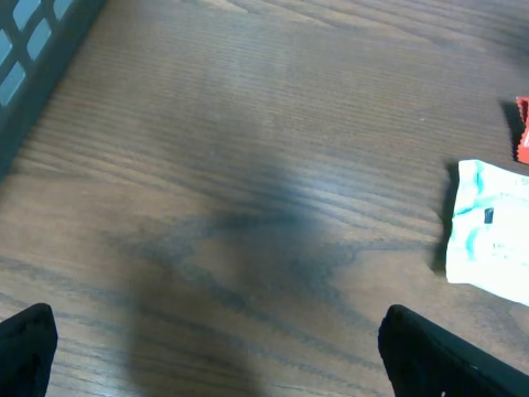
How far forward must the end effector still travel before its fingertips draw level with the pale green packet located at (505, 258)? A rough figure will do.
approx. 10 centimeters
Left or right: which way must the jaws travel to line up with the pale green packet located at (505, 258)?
right
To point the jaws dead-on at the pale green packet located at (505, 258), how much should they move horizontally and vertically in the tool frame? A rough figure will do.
right: 17 centimeters, down: 5 centimeters
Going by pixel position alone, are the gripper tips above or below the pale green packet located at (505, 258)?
below
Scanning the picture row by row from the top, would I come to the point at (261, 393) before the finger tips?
no
